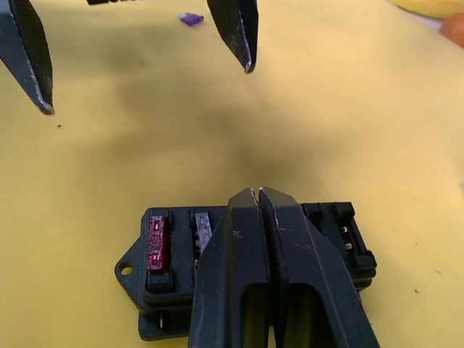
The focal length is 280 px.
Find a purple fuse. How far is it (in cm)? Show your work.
Location: (191, 18)
Endpoints: (180, 19), (204, 19)
Apparent size = 204 - 180 = 24 px
Actual size ≈ 2.2 cm
Depth = focal length × actual size / apparent size = 280 × 2.2 / 24 = 25.7 cm
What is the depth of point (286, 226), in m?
0.070
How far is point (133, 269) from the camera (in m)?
0.106
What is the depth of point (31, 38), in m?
0.098
